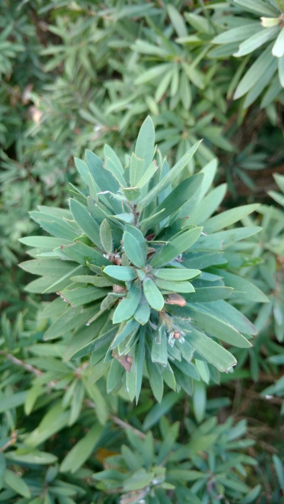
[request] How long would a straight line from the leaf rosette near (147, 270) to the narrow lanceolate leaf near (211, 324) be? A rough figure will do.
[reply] Roughly 5 cm.
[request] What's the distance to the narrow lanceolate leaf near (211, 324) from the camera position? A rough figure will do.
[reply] I'd say 28 cm.
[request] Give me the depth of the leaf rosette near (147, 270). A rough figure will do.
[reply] 28 cm, roughly.
